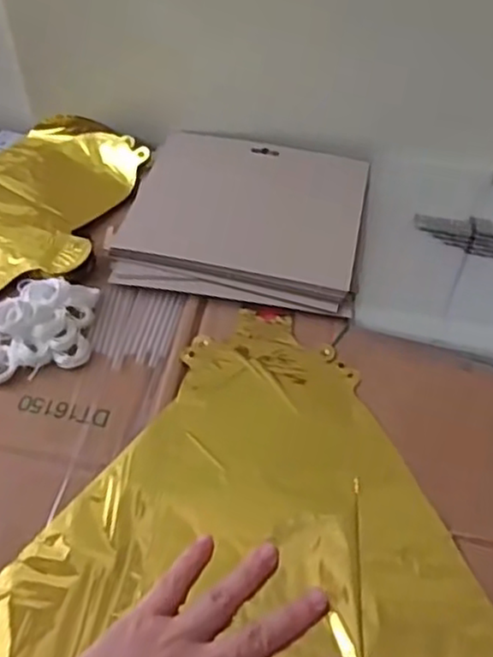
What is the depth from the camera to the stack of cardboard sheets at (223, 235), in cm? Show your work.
Edges: (115, 230), (356, 265)
Physical size across the view ≈ 20.6 cm
Apparent size = √((356 - 115)² + (265 - 230)²) = 244 px
Focal length ≈ 680 px
Depth = focal length · physical size / apparent size = 680 · 20.6 / 244 = 57.4 cm
